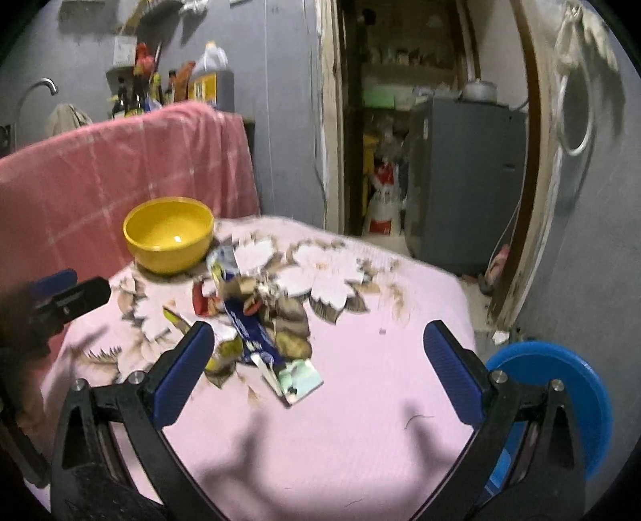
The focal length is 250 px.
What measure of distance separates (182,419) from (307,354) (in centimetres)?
12.2

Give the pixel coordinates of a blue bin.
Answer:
[590,415]

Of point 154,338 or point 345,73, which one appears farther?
point 345,73

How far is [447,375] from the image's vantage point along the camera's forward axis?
0.260 ft

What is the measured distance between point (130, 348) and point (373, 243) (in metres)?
1.448

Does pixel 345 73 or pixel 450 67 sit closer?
pixel 345 73

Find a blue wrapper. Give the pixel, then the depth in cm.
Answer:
(250, 335), 20.1 cm

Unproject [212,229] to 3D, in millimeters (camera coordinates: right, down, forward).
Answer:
(-142, -35, 318)

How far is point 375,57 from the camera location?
1.364 meters

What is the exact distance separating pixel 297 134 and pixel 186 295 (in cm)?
54.9

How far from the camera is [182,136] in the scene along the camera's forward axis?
380 mm

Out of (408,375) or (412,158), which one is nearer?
(408,375)

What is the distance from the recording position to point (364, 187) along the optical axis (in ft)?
4.977

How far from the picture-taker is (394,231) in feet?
5.195

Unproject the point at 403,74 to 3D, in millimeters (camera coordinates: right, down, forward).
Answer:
(666, -1367, 1415)

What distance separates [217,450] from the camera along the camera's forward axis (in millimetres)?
118

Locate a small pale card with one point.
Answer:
(301, 381)

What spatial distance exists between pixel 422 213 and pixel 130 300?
111.5cm

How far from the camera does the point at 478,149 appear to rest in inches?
31.31

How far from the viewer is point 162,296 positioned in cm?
25.8
